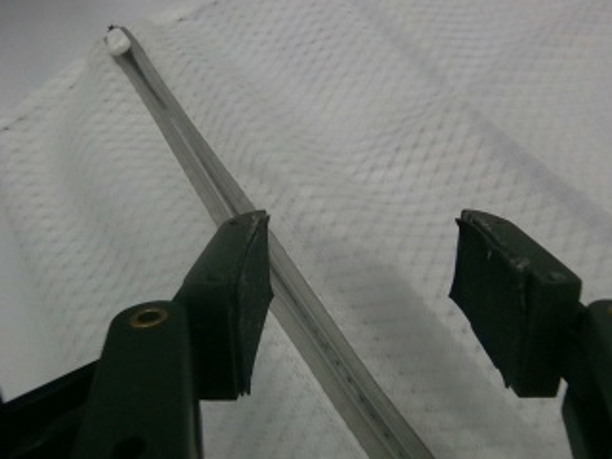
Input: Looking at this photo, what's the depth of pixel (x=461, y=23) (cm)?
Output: 20.2 centimetres from the camera.
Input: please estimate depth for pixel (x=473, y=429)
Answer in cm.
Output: Somewhere near 12.8 centimetres.
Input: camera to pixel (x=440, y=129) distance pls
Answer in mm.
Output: That's 177 millimetres.
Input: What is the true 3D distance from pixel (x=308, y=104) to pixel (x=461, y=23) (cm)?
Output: Around 8.9 centimetres.
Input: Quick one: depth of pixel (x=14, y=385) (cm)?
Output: Around 15.9 centimetres.
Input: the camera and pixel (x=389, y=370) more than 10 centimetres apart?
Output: yes
